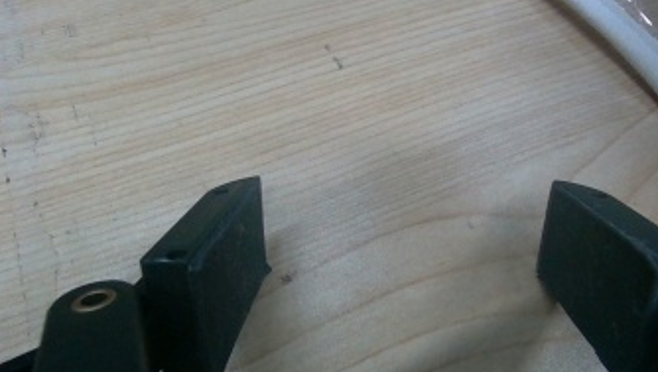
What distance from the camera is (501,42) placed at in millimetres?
141

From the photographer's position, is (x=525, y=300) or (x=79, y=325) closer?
(x=79, y=325)

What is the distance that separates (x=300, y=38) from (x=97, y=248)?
8.9cm

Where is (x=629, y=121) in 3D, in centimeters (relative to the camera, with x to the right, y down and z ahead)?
(9.2, -2.0, 12.3)

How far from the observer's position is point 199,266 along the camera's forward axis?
6.6 cm

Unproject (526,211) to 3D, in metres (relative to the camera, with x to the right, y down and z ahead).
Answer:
(0.054, 0.007, 0.111)

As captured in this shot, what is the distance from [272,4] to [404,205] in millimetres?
89

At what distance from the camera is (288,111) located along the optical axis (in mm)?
132

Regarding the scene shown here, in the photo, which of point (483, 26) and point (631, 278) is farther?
point (483, 26)

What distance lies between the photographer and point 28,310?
0.108m

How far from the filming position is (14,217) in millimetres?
120

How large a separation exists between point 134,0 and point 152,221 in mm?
89

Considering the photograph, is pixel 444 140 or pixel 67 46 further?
pixel 67 46

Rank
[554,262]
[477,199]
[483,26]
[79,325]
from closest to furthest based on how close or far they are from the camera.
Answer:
[79,325]
[554,262]
[477,199]
[483,26]

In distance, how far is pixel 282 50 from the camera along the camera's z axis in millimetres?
144

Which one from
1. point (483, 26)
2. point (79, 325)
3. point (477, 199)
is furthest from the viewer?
point (483, 26)

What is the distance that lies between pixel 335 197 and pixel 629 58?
105 mm

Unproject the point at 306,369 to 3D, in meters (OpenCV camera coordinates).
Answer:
(-0.005, 0.042, 0.097)

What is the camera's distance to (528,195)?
0.372ft

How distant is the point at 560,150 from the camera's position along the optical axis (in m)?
0.120

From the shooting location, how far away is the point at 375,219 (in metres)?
0.114

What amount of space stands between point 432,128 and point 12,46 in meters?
0.140
